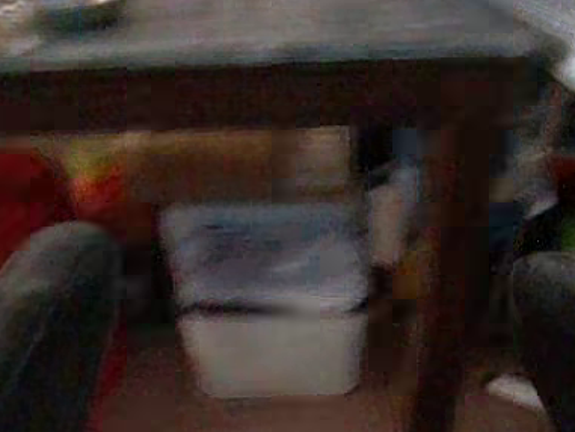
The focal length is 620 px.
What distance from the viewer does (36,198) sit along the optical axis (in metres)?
0.885

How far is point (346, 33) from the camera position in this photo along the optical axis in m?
0.596

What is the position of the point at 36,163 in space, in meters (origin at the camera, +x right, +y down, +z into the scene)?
(-0.393, -0.082, 0.948)

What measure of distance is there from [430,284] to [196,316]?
41.8 cm

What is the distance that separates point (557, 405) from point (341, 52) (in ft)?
1.667

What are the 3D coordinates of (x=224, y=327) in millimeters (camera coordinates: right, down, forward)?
(-104, 183, 1000)

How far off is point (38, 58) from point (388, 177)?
70.5 centimetres

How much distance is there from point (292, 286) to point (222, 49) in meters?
0.494

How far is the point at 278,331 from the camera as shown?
39.41 inches

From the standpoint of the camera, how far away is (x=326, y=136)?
44.79 inches

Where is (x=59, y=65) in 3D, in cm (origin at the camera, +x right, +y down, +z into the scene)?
(-21.2, -14.0, 56.5)

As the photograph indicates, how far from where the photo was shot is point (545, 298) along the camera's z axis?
0.094 m

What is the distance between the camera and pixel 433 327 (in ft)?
2.507

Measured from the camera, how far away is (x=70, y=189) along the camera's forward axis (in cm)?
97.5

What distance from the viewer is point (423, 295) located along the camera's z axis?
2.484 feet

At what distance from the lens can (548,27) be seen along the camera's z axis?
64.0cm
